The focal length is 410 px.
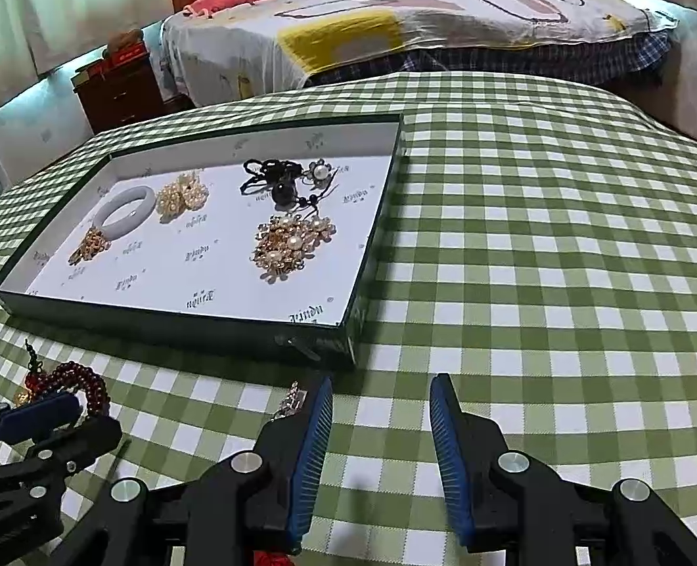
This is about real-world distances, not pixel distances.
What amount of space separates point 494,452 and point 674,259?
21.8cm

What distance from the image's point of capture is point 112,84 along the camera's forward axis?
1.71 m

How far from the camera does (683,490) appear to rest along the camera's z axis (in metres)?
0.11

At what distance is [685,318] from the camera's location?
0.17m

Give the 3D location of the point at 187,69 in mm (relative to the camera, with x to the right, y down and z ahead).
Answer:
(-657, -844, 1367)

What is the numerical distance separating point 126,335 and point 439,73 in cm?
48.6

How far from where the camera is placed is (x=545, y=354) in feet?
0.56

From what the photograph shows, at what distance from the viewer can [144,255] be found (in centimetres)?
28.1

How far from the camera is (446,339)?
0.619 feet

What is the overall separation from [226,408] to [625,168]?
339 millimetres

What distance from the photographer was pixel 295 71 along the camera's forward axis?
21.78 inches

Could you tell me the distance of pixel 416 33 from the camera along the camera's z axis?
2.004ft

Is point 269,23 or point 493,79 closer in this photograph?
point 493,79

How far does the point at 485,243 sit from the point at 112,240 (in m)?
0.30

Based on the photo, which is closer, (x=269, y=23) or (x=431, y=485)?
(x=431, y=485)

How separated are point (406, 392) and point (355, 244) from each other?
10.4 cm

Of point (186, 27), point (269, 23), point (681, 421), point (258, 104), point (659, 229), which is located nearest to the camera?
point (681, 421)

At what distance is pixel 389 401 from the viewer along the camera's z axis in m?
0.17

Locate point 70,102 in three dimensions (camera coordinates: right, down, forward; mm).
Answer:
(-1736, -1103, 1877)

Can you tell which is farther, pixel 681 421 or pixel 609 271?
pixel 609 271

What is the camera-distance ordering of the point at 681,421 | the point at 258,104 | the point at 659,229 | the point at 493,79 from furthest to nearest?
the point at 258,104 → the point at 493,79 → the point at 659,229 → the point at 681,421

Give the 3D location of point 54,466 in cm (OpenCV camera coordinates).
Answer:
(-12.2, 7.3, 12.0)

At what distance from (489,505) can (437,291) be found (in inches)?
6.10
